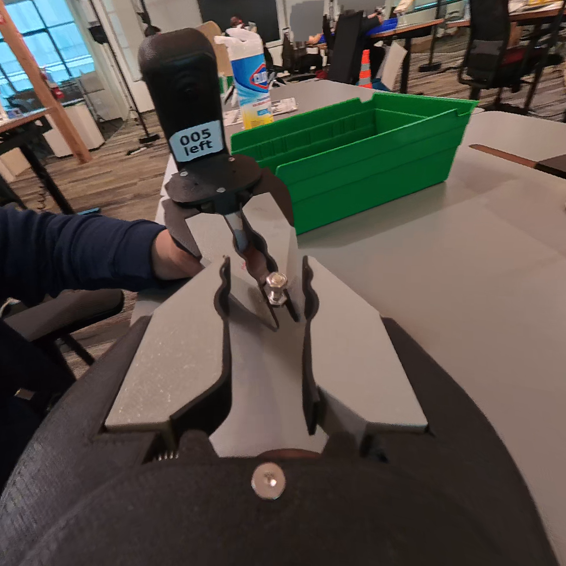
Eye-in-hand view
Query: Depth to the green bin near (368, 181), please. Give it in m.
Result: 0.385 m
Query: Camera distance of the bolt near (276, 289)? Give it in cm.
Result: 14.8 cm
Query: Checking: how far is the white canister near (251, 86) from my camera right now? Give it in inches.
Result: 27.6 in
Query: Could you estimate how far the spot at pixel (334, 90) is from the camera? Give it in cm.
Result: 120.2 cm
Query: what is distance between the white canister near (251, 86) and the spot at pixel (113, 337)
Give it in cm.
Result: 127.9 cm
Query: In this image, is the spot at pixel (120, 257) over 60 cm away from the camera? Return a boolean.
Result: False
